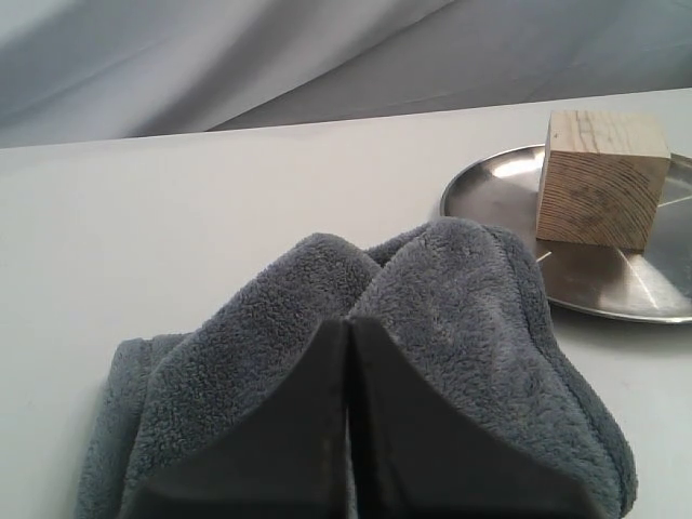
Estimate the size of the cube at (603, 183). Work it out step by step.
Physical size ≈ 10.4 cm
Endpoints: (596, 244), (612, 113)
Apparent size = √((612 − 596)² + (244 − 113)²) = 132 px
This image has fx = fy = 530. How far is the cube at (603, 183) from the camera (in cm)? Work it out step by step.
Distance = focal length × physical size ÷ apparent size = 530 × 10.4 ÷ 132 = 41.8 cm
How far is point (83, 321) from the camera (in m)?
0.405
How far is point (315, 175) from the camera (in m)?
0.567
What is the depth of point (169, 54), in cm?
92.8
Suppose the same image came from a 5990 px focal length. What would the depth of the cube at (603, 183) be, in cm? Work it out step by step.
Distance = focal length × physical size ÷ apparent size = 5990 × 10.4 ÷ 132 = 471.9 cm
